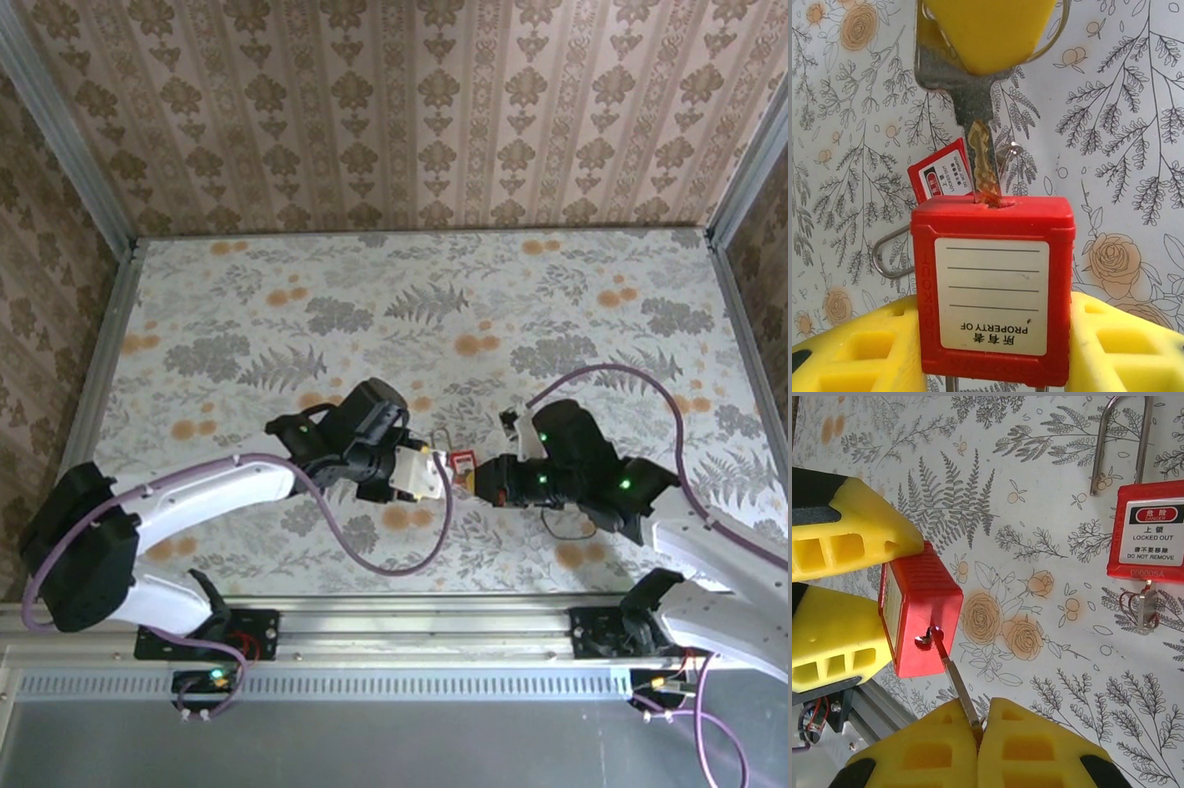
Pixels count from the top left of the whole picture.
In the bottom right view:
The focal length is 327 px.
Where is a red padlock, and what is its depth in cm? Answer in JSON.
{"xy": [919, 609], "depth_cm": 10.8}
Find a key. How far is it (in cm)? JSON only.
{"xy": [954, 675], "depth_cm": 9.2}
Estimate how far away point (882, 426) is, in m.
0.353
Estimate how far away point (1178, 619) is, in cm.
15.8
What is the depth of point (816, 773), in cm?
44.5
